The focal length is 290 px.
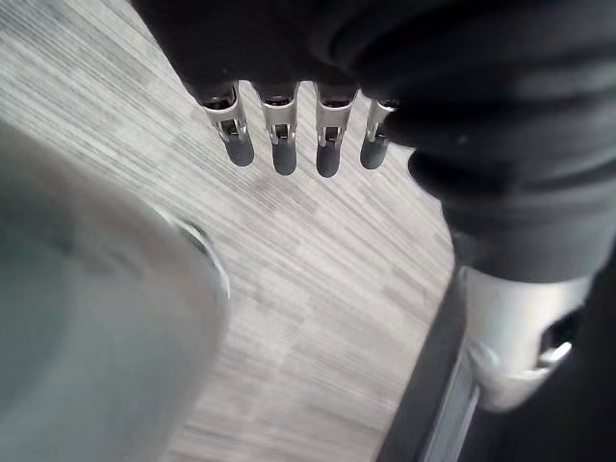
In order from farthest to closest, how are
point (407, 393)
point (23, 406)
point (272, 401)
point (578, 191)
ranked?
point (407, 393) → point (272, 401) → point (23, 406) → point (578, 191)

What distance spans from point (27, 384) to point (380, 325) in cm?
82.2

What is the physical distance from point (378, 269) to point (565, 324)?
0.785 meters

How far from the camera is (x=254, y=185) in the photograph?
2.207ft

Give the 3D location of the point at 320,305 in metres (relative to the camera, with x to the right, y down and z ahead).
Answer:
(0.007, 0.175, 0.763)

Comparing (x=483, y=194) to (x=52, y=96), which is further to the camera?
(x=52, y=96)

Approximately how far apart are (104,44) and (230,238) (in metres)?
0.408

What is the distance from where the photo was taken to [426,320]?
968 mm

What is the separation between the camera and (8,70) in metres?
0.456

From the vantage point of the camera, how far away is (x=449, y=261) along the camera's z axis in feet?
3.362

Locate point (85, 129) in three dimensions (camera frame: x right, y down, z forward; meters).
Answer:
(-0.403, -0.188, 0.508)

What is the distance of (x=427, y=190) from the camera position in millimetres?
78

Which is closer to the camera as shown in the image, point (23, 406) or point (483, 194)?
point (483, 194)

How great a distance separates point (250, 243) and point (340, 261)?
0.256 metres

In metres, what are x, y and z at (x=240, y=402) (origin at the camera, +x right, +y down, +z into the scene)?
(-0.171, 0.364, 0.648)

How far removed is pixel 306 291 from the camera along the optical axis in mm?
743

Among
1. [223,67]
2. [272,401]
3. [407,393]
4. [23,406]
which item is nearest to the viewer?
[223,67]

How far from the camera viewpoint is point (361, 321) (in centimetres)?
83.0

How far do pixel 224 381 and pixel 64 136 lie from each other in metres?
0.550

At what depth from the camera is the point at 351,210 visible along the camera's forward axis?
32.09 inches

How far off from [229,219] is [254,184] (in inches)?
3.97

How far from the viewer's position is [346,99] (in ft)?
0.365

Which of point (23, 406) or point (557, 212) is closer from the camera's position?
point (557, 212)
